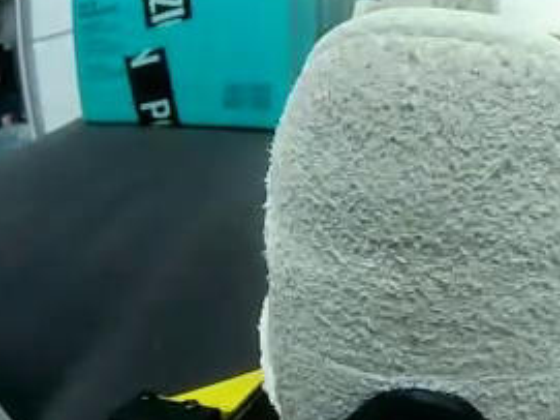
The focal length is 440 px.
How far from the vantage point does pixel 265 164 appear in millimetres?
322

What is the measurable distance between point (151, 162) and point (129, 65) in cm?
13.7

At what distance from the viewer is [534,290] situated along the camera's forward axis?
0.053 meters

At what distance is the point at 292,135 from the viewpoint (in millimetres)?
67

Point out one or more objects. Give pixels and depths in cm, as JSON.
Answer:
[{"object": "shoebox", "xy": [213, 34], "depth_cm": 36.3}]

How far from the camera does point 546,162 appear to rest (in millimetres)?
51

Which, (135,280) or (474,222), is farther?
(135,280)

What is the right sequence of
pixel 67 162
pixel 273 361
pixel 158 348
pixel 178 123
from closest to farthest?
pixel 273 361, pixel 158 348, pixel 67 162, pixel 178 123

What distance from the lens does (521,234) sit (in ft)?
0.175

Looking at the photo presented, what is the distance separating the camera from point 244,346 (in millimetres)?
164

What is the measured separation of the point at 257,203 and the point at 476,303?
0.216 metres

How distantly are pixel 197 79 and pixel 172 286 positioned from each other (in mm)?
243

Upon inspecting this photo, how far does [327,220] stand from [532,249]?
30 millimetres

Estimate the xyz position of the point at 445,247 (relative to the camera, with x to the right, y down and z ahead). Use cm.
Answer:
(2.3, 0.5, 5.7)

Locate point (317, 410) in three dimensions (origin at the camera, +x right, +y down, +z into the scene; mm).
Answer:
(4, 34, 69)

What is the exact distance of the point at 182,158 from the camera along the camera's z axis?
13.68 inches

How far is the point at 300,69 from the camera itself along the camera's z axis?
1.208 feet

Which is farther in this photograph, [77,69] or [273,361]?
[77,69]
